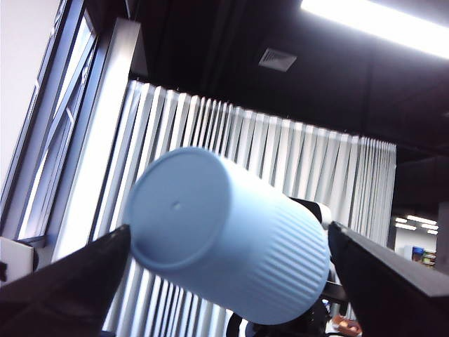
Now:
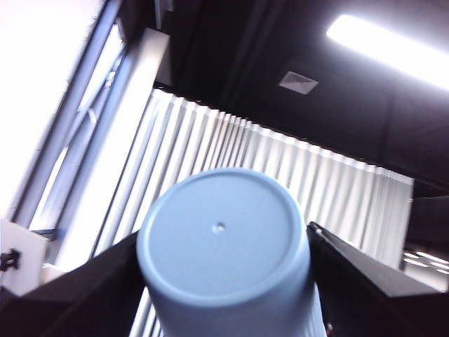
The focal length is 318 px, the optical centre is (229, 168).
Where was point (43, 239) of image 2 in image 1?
[32, 247]
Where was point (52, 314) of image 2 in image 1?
on the gripper
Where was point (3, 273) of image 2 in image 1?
out of view
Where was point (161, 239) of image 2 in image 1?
moved
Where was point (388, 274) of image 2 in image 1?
on the gripper
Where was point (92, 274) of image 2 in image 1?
on the gripper
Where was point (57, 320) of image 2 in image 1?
on the gripper
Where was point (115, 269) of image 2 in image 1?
on the gripper
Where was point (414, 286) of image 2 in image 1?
on the gripper
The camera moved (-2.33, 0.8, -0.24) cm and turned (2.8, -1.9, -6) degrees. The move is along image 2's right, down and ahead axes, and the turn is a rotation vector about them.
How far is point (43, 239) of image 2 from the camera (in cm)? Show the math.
In image 1: (32, 247)
Lens distortion: small
Without the rotation = (32, 247) rotated by (-2.8, 1.9, 6) degrees = (36, 241)
Parallax in x = 36 - 43 = -7 px, too small to triangulate
Depth by eye: about 109.2 cm
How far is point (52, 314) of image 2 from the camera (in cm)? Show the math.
In image 1: it moves with the camera, so can't triangulate
Depth by eye: about 6.8 cm
